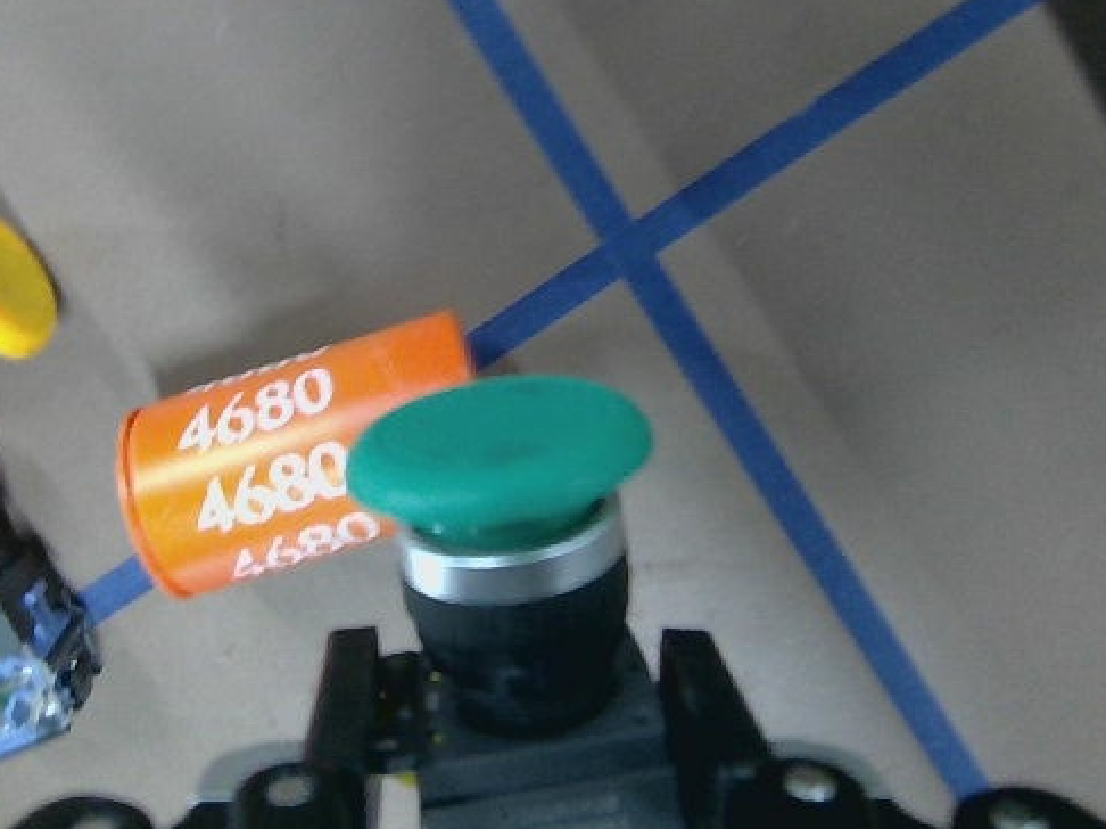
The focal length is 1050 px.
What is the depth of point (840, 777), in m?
0.114
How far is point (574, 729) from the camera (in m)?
0.137
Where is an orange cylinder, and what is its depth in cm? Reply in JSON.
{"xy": [285, 472], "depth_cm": 22.8}
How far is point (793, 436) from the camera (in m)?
0.268
